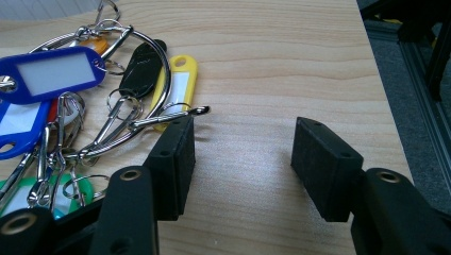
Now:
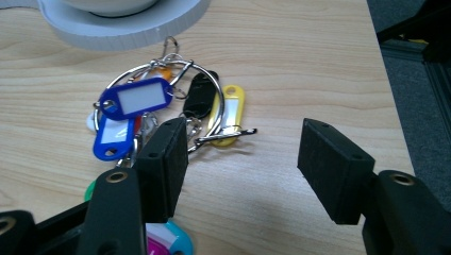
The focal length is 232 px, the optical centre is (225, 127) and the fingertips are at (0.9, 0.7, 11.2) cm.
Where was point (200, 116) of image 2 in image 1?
[140, 95]
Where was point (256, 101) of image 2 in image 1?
[214, 74]
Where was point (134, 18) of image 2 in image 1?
out of view
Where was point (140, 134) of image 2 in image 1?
[57, 122]
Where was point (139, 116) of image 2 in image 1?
[55, 97]
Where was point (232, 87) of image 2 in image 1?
[182, 58]
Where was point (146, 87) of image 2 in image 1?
[64, 60]
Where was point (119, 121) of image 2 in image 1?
[26, 105]
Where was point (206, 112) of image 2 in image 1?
[148, 89]
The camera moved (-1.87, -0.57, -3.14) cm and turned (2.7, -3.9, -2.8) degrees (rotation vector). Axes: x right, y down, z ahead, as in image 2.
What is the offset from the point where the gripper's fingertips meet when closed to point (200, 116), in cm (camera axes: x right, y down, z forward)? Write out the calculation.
In image 1: (140, 95)
Lens distortion: small
Without the rotation = (140, 95) rotated by (-2.7, 3.9, 2.8) degrees = (159, 103)
Shift in x = 159 - 200 = -41 px
Pixels from centre = 159 - 225 = -66 px
Depth = (focal length * move right - pixels from centre * move ahead) / shift = (232 * (-1.87) - (-66) * (-3.14)) / (-41) = (-433.84 - 207.24) / (-41) = -641.08 / (-41) = 15.6 cm
Right of the camera = (x - centre x) * depth / focal length = (200 - 225) * 15.6 / 232 = -1.7 cm
Down from the camera = (y - centre y) * depth / focal length = (116 - 127) * 15.6 / 232 = -0.7 cm
Offset = (right, down, depth) - fingertips = (-1.7, -0.7, 15.6) - (0.9, 0.7, 11.2) = (-2.6, -1.4, 4.4) cm
Between the fingers? no
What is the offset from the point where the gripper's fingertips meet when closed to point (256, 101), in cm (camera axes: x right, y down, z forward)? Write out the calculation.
In image 1: (214, 74)
Lens distortion: small
Without the rotation = (214, 74) rotated by (-2.7, 3.9, 2.8) degrees = (232, 85)
Shift in x = 232 - 256 = -24 px
Pixels from centre = 232 - 225 = 7 px
Depth = (focal length * move right - pixels from centre * move ahead) / shift = (232 * (-1.87) - 7 * (-3.14)) / (-24) = (-433.84 - (-21.98)) / (-24) = -411.86 / (-24) = 17.2 cm
Right of the camera = (x - centre x) * depth / focal length = (256 - 225) * 17.2 / 232 = 2.3 cm
Down from the camera = (y - centre y) * depth / focal length = (101 - 127) * 17.2 / 232 = -1.9 cm
Offset = (right, down, depth) - fingertips = (2.3, -1.9, 17.2) - (0.9, 0.7, 11.2) = (1.4, -2.6, 6.0) cm
Between the fingers? no
